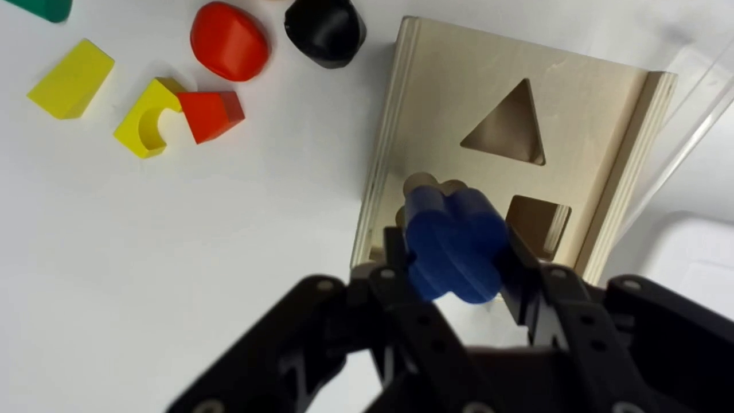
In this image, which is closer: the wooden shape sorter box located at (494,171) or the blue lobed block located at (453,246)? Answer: The blue lobed block, by the look of it.
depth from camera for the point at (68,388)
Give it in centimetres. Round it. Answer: It's about 44 centimetres away.
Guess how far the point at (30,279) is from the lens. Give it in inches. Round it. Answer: I'd say 16 inches.
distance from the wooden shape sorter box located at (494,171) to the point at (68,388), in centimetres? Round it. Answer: About 49 centimetres apart.
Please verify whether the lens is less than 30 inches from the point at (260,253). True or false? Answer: True
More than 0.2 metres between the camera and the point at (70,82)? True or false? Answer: True
